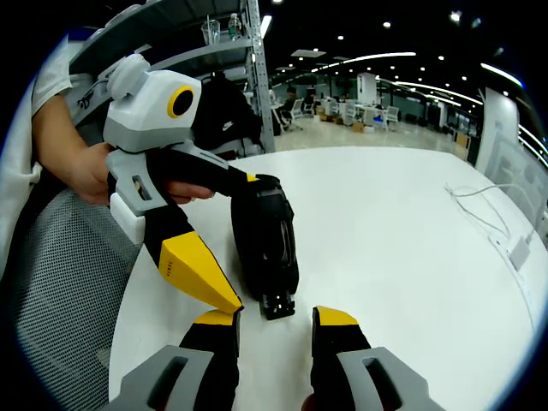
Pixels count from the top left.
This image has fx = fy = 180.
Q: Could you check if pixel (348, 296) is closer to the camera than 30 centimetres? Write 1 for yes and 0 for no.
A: 1
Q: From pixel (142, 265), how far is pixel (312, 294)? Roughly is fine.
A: It comes to 0.23 metres.
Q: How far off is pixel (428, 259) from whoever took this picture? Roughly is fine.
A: About 0.16 metres from the camera.
